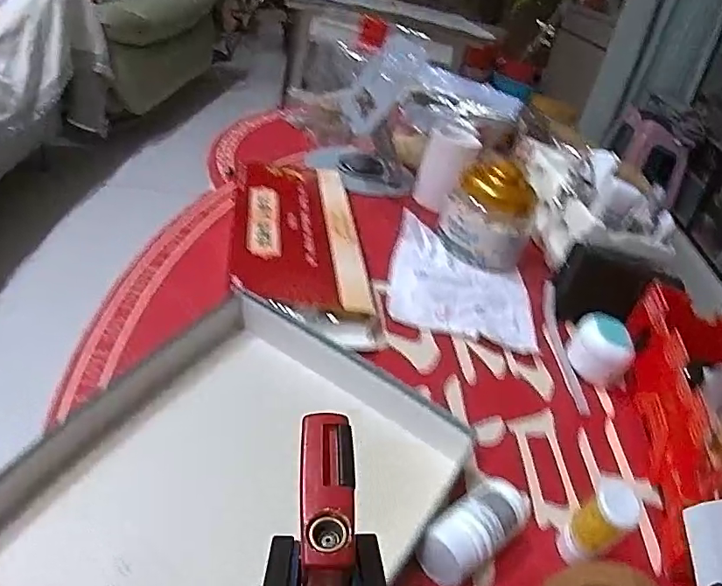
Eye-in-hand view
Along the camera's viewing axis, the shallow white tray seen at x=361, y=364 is 375 millimetres out.
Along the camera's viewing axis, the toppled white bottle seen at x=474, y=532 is 284 millimetres out.
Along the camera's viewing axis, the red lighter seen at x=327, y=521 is 89 millimetres out.
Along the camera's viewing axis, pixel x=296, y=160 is 724 millimetres out.
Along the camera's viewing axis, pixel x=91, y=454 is 299 millimetres out.
